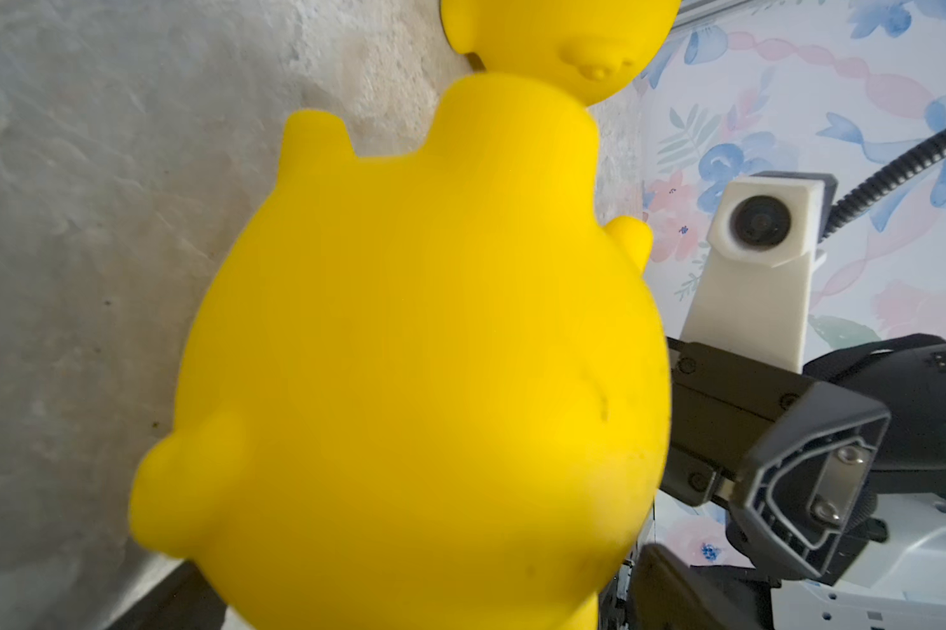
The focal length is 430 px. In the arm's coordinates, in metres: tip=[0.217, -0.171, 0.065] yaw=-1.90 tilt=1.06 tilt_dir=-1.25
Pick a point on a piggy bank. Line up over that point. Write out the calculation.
Piggy bank: at (564, 3)
Where the gripper would land: (434, 560)
Gap right in the image ≈ 0.083 m
Gap up in the image ≈ 0.177 m
Image right, in the arm's axes = (cos(yaw), sin(yaw)) = (cos(-1.90), sin(-1.90)) = (-0.323, -0.946)
Image up, in the arm's axes = (-sin(yaw), cos(yaw)) = (0.946, -0.323)
Move = gap right * image right + gap up * image up = 0.083 * (-0.323, -0.946) + 0.177 * (0.946, -0.323) = (0.141, -0.136) m
New position = tip + move = (0.217, -0.171) + (0.141, -0.136) = (0.358, -0.307) m
Length of the move = sqrt(0.141^2 + (-0.136)^2) = 0.196 m
Lined up already (within 0.02 m)? 0.196 >= 0.02, so no
